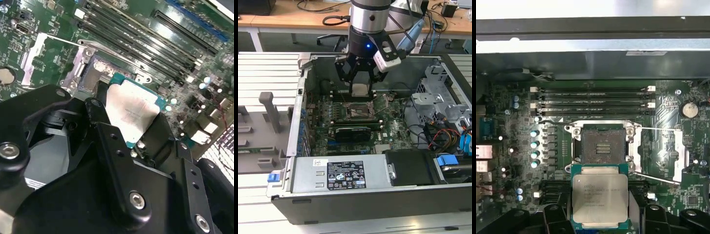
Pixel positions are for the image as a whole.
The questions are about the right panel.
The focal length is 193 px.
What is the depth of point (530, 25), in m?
0.108
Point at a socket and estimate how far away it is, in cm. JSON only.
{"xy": [603, 144], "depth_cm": 25.9}
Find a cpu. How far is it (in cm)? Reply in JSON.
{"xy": [600, 199], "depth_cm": 14.4}
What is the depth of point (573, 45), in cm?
10.9
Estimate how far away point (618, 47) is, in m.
0.109
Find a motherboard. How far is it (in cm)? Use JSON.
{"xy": [667, 111], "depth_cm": 25.8}
